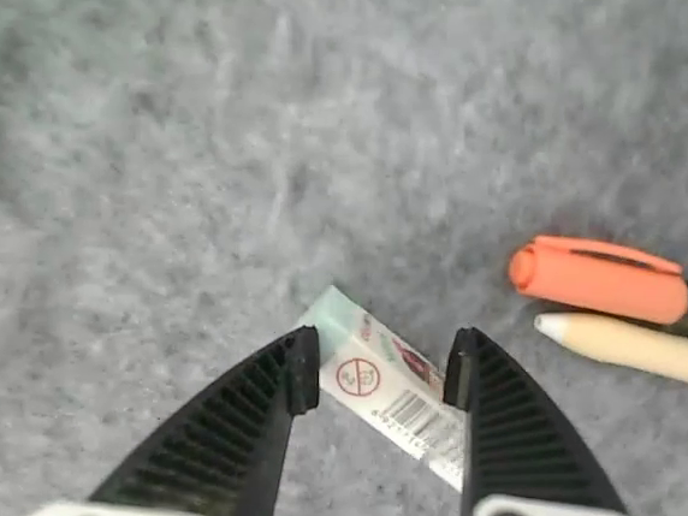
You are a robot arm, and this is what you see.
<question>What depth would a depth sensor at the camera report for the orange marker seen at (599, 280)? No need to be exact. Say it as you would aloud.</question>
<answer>twelve centimetres</answer>
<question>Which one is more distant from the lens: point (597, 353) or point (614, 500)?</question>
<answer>point (597, 353)</answer>
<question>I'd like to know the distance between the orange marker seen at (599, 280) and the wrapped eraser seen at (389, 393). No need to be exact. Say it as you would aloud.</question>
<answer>five centimetres</answer>
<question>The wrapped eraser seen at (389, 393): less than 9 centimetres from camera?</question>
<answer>nope</answer>
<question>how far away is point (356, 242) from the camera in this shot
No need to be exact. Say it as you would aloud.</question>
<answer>thirteen centimetres</answer>
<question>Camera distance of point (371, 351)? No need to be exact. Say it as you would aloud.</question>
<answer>twelve centimetres</answer>
